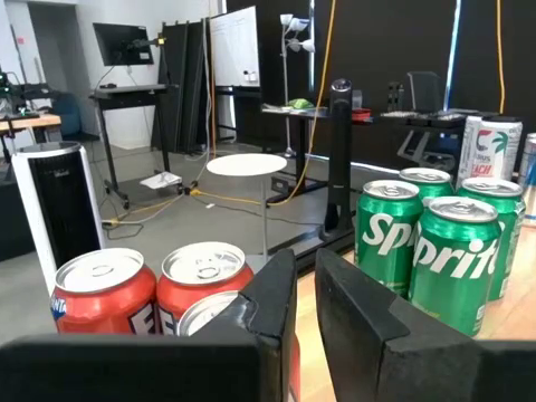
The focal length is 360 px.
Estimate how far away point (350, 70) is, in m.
3.727
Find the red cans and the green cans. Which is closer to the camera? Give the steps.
Red cans: pixel (107, 293), depth ≈ 22.1 cm
Green cans: pixel (452, 251), depth ≈ 29.6 cm
Depths: 22.1 < 29.6
Closer: red cans
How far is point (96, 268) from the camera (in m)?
0.236
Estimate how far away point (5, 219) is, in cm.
243.6
